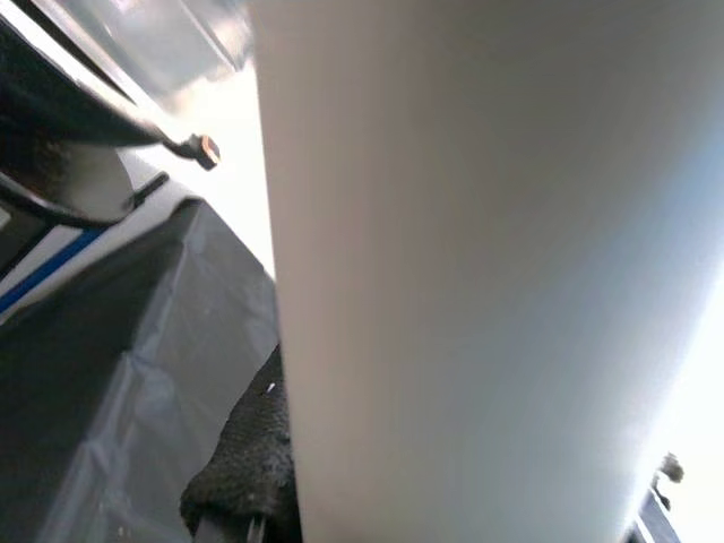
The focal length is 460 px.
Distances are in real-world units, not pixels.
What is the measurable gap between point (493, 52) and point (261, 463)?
0.188ft

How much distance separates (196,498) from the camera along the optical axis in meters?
0.06

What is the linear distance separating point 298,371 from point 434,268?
2.2 centimetres

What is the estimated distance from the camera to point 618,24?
0.117ft

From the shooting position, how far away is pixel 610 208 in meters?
0.04

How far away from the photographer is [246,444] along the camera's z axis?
0.07m

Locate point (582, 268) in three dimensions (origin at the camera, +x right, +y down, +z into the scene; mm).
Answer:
(19, 0, 42)

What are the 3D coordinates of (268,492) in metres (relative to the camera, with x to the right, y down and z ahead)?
(-0.013, 0.030, 0.062)

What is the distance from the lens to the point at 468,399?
4.8 cm

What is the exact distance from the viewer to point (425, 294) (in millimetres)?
44

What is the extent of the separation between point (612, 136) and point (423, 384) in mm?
29

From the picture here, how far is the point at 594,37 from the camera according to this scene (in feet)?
0.12

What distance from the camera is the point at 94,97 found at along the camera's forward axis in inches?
16.24

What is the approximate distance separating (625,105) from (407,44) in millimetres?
18

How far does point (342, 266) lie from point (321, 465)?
28 mm

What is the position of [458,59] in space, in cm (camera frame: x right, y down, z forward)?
(0.7, -1.7, 3.6)

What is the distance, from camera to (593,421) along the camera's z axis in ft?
0.16
